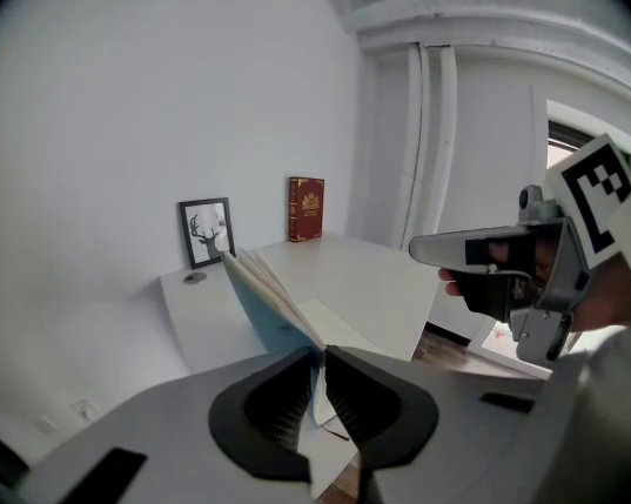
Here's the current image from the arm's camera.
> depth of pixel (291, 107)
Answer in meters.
The camera is 0.59 m from pixel (291, 107).
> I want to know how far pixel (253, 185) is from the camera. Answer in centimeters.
Somewhere near 58 cm.
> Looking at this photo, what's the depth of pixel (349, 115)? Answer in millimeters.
It's 852 mm away.
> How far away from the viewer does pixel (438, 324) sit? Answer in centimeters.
Somewhere near 115 cm.
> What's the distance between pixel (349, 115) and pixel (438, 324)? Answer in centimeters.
Roughly 156 cm.
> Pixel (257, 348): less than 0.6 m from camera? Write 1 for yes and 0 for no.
1
